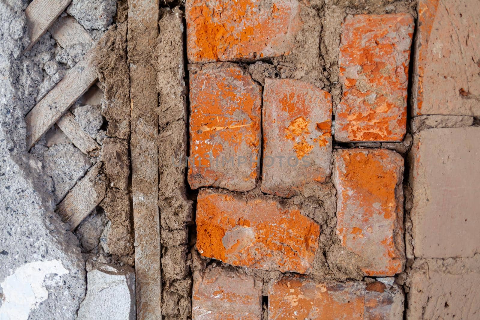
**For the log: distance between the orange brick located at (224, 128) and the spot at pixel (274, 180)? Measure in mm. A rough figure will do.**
68 mm

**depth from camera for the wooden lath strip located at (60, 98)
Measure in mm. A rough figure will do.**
342 mm

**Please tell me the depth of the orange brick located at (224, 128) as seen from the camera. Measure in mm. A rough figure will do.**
325 mm

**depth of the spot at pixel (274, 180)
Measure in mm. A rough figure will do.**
326 mm

